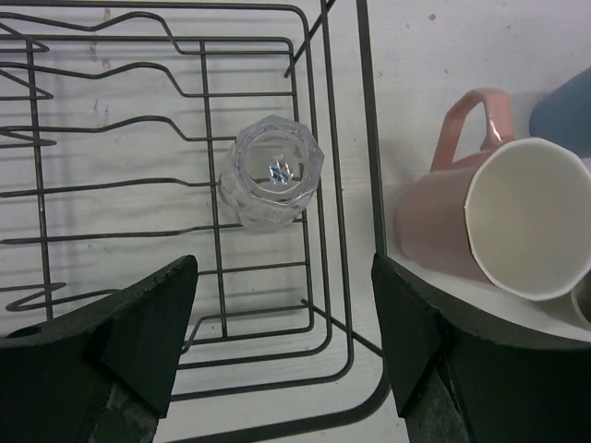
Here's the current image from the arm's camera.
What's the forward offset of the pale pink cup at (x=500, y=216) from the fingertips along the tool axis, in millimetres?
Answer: Something like 76 mm.
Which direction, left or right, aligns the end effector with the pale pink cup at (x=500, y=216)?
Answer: Pretty sure it's right.
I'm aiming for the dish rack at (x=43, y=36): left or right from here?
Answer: left
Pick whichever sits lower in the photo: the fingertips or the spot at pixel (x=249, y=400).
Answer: The spot at pixel (x=249, y=400) is lower in the photo.
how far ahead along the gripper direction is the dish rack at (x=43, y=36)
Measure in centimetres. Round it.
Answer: It's 19 cm.
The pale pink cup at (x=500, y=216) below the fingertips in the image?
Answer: No.
